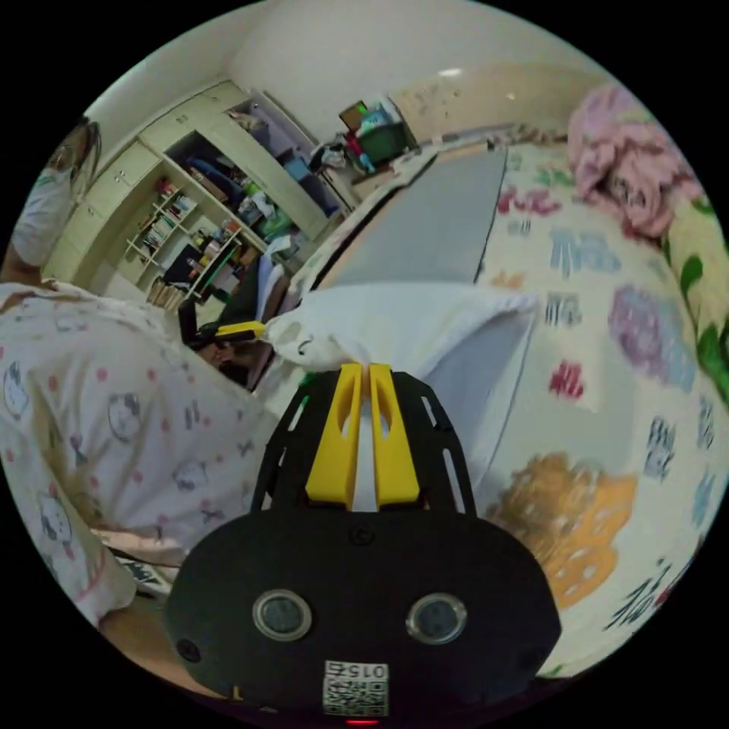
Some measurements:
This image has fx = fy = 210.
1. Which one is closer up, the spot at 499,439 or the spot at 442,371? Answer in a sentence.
Measured from the camera, the closer of the spot at 499,439 and the spot at 442,371 is the spot at 499,439.
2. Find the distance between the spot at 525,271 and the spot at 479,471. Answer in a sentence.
The spot at 479,471 lies at a distance from the spot at 525,271 of about 0.503 metres.
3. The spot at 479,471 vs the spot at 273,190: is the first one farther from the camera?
Nope.
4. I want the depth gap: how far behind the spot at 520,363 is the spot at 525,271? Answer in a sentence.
In this image, the spot at 525,271 is behind the spot at 520,363 by roughly 0.067 metres.
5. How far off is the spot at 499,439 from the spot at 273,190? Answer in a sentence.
The direct distance between the spot at 273,190 and the spot at 499,439 works out to 4.435 metres.
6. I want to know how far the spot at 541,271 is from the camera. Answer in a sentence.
Relative to the camera, the spot at 541,271 sits at a depth of 0.401 metres.
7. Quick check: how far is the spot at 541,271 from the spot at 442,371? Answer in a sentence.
The vector from the spot at 541,271 to the spot at 442,371 has a length of 0.384 metres.
